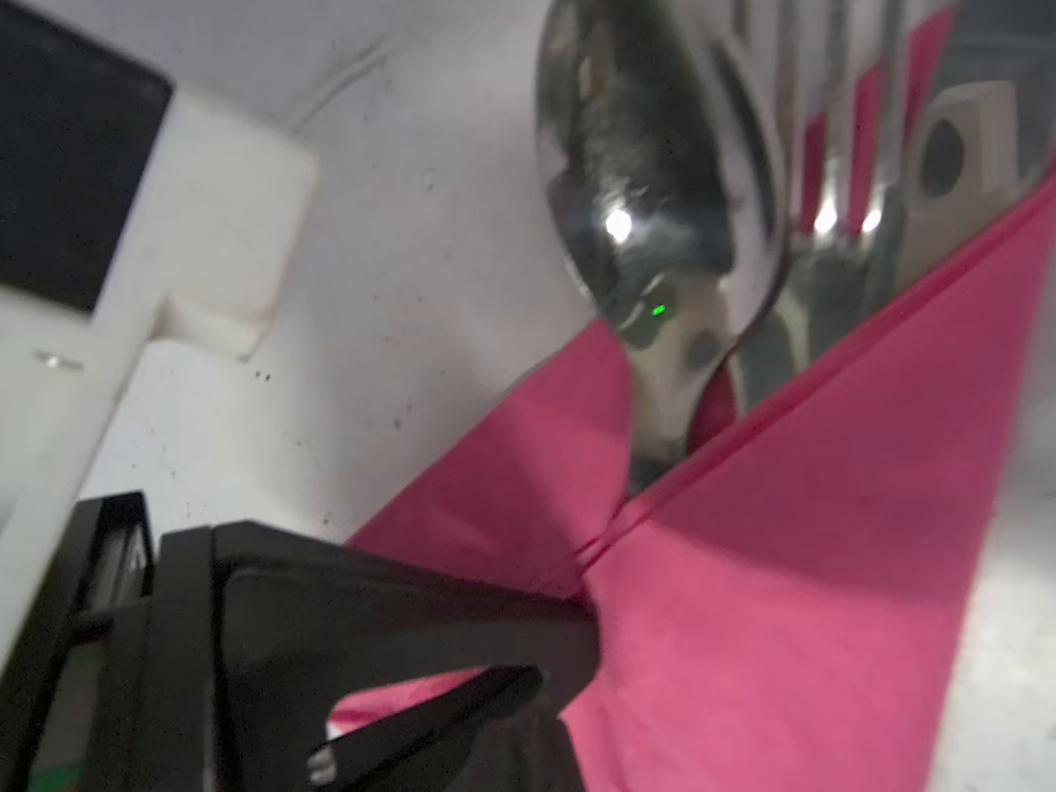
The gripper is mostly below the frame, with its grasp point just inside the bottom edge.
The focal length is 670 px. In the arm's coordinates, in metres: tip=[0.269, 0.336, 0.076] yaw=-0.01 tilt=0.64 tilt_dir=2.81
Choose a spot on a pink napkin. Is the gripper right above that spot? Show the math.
Pink napkin: pixel (778, 579)
Where the gripper would land: (640, 597)
Offset right in the picture: about 0.025 m
Offset up in the picture: about 0.011 m
Picture right, in the arm's axes = (cos(yaw), sin(yaw)) = (cos(-0.01), sin(-0.01)) = (1.000, -0.010)
Picture up, in the arm's axes = (-sin(yaw), cos(yaw)) = (0.010, 1.000)
Move = offset right * picture right + offset up * picture up = 0.025 * (1.000, -0.010) + 0.011 * (0.010, 1.000) = (0.025, 0.011) m
New position = tip + move = (0.269, 0.336) + (0.025, 0.011) = (0.294, 0.347) m
Length of the move = sqrt(0.025^2 + 0.011^2) = 0.027 m
Lined up (within 0.02 m)? 0.027 >= 0.02, so no
